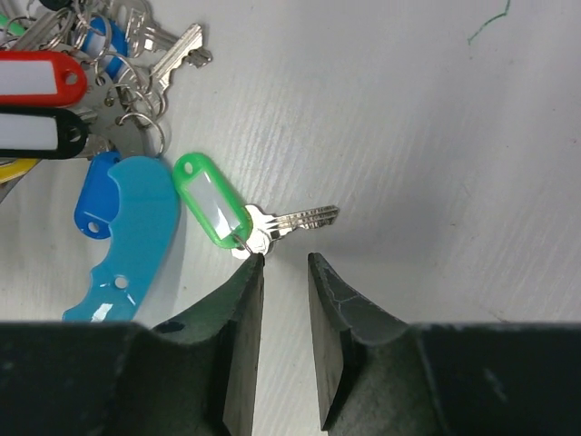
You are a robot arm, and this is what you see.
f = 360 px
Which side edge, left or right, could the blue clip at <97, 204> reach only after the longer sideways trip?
right

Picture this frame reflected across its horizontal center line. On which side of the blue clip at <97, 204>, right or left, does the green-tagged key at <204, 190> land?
right

